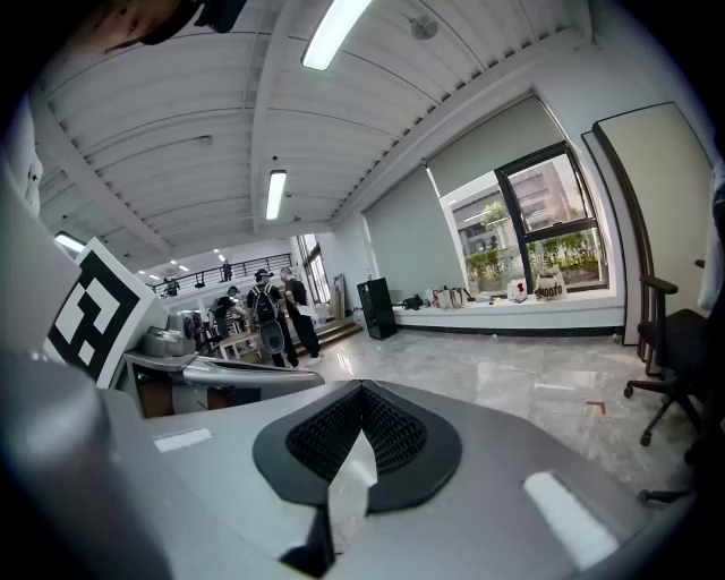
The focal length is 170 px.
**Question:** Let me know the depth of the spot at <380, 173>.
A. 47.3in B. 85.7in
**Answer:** B

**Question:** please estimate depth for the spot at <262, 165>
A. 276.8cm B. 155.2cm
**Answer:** B

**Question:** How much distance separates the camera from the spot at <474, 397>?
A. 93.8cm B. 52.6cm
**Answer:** A

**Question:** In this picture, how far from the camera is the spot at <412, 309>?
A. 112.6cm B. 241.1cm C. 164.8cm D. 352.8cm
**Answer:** B

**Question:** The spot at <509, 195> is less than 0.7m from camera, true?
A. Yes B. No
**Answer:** B

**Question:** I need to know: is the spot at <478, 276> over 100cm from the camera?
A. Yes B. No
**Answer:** A

